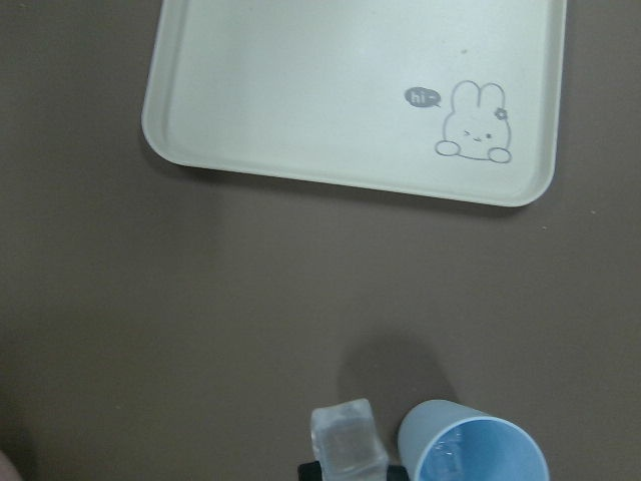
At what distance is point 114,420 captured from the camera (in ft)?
1.064

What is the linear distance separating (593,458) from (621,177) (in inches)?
8.52

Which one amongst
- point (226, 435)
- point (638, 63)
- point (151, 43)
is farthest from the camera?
point (638, 63)

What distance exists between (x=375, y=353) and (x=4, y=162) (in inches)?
11.88

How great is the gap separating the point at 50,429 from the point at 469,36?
424 millimetres

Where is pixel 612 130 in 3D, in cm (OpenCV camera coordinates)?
(23.3, -9.0, 37.1)

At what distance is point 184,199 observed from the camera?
13.45 inches

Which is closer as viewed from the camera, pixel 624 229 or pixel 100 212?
pixel 100 212

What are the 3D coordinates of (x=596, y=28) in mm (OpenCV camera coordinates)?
(225, -175, 378)

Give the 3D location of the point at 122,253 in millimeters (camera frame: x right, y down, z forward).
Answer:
(-143, 7, 335)

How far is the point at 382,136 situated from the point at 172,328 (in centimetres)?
20.9

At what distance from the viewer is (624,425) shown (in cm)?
35.0

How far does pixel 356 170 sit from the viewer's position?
35.1 centimetres

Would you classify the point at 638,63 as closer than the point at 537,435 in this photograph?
No

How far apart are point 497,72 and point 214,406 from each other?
33.1 centimetres

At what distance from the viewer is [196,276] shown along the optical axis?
337 millimetres

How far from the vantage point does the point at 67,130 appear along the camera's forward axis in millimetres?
340

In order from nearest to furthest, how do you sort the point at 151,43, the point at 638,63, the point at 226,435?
the point at 226,435 → the point at 151,43 → the point at 638,63

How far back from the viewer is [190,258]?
0.338 meters

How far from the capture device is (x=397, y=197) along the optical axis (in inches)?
13.91

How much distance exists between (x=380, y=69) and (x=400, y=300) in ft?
0.582

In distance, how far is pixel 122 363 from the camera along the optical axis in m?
0.328
